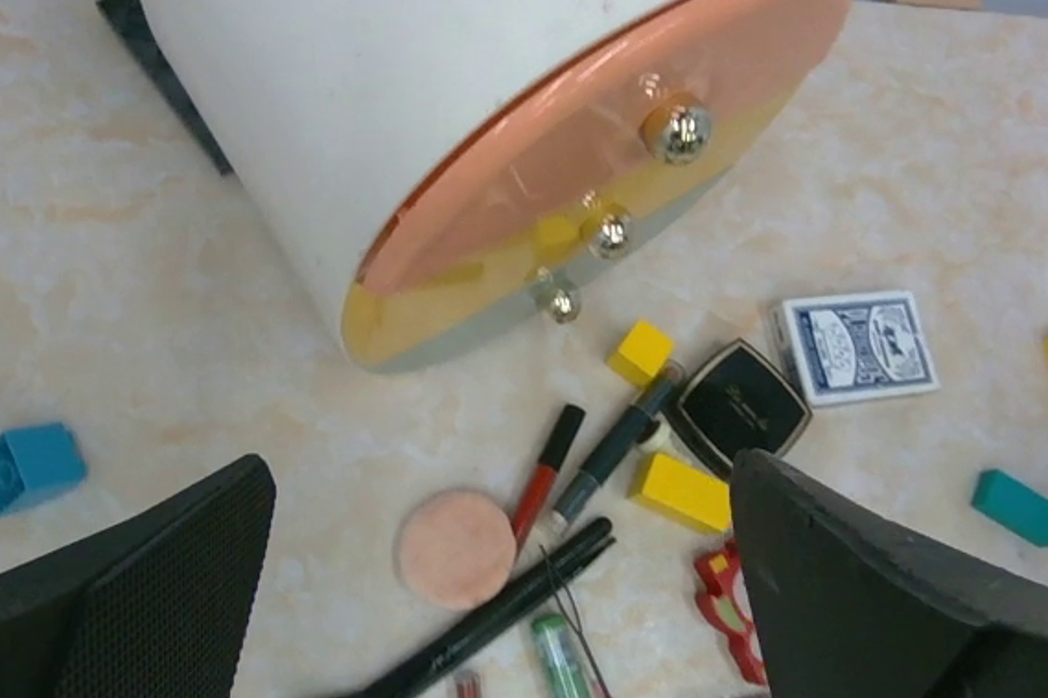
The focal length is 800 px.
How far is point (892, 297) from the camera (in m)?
0.49
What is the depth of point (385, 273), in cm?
24.9
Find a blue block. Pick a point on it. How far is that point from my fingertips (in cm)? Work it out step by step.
Where the fingertips would meet: at (501, 470), depth ≈ 14.9 cm
Blue block: at (30, 463), depth ≈ 36.4 cm
Ahead = object depth - fingertip depth = 36.4 - 14.9 = 21.5 cm
Right of the fingertips ≈ -21.7 cm
Down from the fingertips ≈ 2.5 cm
Total distance = √(ahead² + right² + down²) = √(21.5² + (-21.7)² + 2.5²) = 30.6 cm
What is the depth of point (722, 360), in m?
0.45
